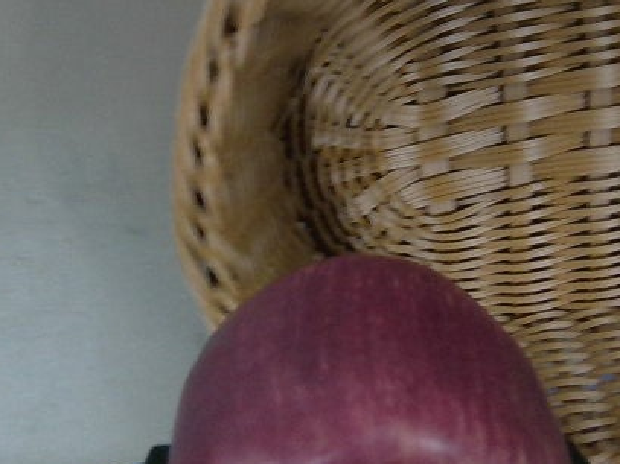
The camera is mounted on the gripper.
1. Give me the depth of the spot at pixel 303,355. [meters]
I'd say 0.137 m.
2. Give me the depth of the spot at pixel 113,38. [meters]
I'd say 0.273 m.
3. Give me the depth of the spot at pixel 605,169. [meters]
I'd say 0.284 m.
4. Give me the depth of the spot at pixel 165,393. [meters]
I'd say 0.319 m.
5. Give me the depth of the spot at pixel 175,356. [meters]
I'd say 0.314 m.
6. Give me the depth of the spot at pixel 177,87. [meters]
I'd say 0.280 m.
